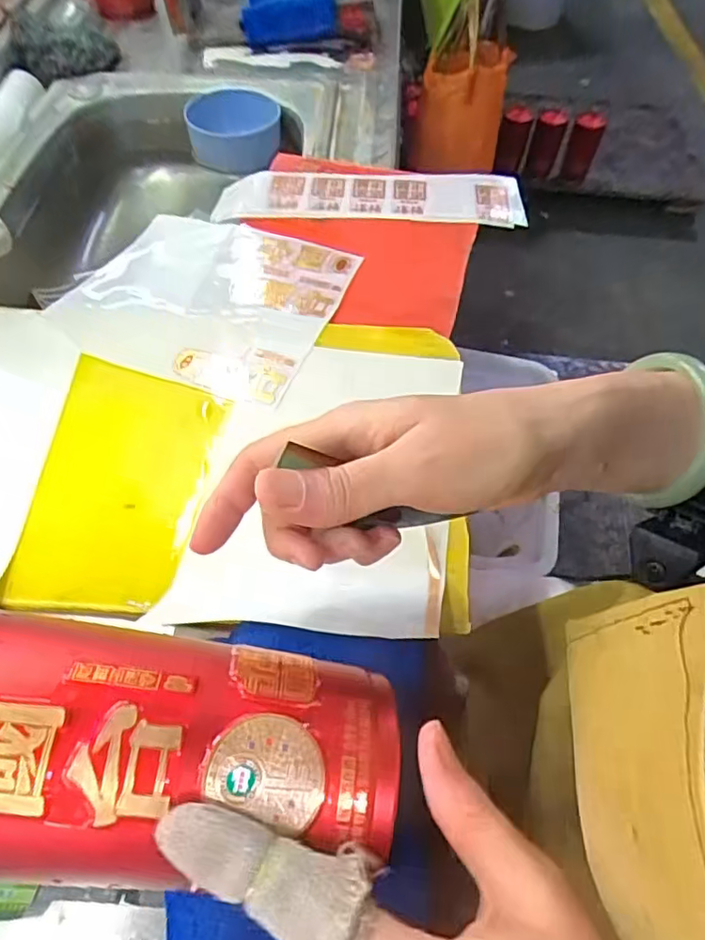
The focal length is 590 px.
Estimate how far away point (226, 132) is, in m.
0.698
